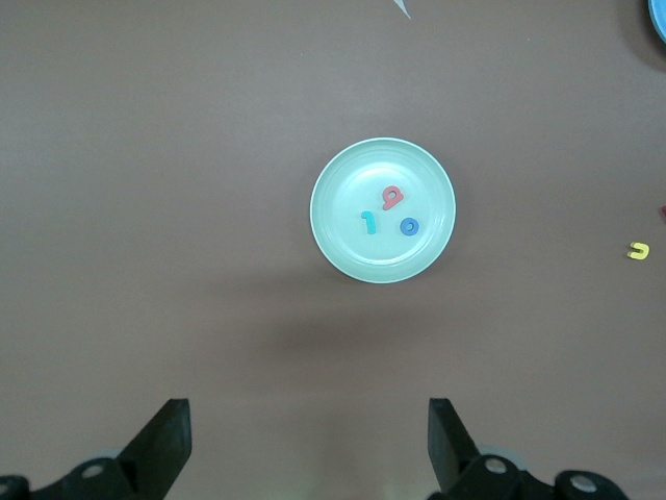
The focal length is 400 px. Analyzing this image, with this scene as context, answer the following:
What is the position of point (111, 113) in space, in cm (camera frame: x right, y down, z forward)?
(-30.7, -19.3, 54.7)

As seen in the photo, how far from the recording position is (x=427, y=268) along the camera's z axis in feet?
1.93

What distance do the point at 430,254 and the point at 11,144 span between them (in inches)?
23.62

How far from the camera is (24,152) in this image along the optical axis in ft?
1.82

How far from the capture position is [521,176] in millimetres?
564

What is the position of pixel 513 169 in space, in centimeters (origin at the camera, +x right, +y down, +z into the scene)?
(24.8, -11.9, 56.2)

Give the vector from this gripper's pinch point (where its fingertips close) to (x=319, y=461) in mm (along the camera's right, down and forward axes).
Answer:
(-16, 271, 480)

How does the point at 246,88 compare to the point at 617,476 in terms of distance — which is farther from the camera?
the point at 617,476

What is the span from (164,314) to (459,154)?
485 millimetres

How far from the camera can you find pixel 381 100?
0.55m

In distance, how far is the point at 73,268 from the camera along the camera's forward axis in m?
0.59

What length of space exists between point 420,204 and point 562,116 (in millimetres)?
227

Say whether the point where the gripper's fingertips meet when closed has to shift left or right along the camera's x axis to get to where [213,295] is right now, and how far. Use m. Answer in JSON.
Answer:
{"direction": "left", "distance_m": 0.170}

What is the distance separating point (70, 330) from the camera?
0.60 m

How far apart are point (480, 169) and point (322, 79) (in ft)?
0.82

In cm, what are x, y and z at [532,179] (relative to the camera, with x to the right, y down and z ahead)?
(27.6, -10.5, 56.5)

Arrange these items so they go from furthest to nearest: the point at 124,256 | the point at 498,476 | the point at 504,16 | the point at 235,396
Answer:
1. the point at 235,396
2. the point at 124,256
3. the point at 504,16
4. the point at 498,476

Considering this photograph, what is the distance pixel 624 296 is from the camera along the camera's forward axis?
1.954ft

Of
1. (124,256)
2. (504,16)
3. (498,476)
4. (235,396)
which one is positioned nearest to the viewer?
(498,476)

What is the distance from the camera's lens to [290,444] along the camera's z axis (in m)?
0.64

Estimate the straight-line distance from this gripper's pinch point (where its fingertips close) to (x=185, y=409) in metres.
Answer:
0.05

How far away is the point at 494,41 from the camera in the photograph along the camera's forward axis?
20.92 inches

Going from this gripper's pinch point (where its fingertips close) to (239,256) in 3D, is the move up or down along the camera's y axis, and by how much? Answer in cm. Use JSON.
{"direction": "up", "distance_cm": 5.9}

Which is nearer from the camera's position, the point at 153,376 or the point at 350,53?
the point at 350,53

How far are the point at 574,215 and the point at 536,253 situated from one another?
2.98 inches

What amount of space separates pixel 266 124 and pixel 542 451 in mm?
658

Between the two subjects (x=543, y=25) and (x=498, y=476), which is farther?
(x=543, y=25)
